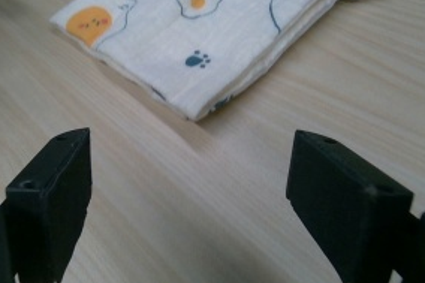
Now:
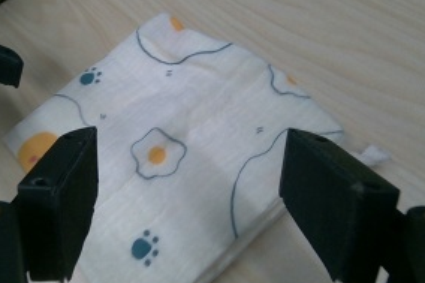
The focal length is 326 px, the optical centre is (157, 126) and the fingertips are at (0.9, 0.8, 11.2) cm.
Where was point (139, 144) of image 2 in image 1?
out of view
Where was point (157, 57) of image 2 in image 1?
out of view
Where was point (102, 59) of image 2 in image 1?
out of view
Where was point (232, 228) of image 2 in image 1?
[275, 25]
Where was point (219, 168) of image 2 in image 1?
[253, 0]
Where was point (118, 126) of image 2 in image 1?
out of view
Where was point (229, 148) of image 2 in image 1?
out of view
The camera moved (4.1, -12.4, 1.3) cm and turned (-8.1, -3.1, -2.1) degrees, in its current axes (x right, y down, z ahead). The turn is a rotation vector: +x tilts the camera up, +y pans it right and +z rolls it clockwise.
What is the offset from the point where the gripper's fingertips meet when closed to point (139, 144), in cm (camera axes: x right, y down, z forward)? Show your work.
Same point in image 1: out of view, so can't triangulate
Estimated depth ≈ 18.2 cm
Right of the camera = (x − centre x) × depth / focal length = (139 − 157) × 18.2 / 326 = -1.0 cm
Down from the camera = (y − centre y) × depth / focal length = (144 − 126) × 18.2 / 326 = 1.0 cm
Offset = (right, down, depth) − fingertips = (-1.0, 1.0, 18.2) − (0.9, 0.8, 11.2) = (-1.9, 0.2, 7.0) cm
Between the fingers? no
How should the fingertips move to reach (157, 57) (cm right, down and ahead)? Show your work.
Same point in image 1: out of view, so can't triangulate
Estimated depth ≈ 21.1 cm
Right of the camera = (x − centre x) × depth / focal length = (157 − 157) × 21.1 / 326 = 0.0 cm
Down from the camera = (y − centre y) × depth / focal length = (57 − 126) × 21.1 / 326 = -4.5 cm
Offset = (right, down, depth) − fingertips = (0.0, -4.5, 21.1) − (0.9, 0.8, 11.2) = (-0.9, -5.3, 9.9) cm
Between the fingers? no
